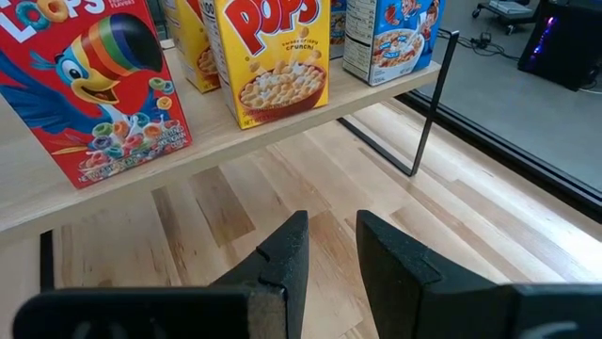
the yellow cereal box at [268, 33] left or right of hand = Left
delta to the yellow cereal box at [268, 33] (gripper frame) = Left: 3.4cm / up: 6.8cm / forward: 10.7cm
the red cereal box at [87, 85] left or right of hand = Left
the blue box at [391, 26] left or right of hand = Right
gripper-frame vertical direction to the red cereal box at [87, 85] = Up
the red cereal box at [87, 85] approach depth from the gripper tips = 6.2cm
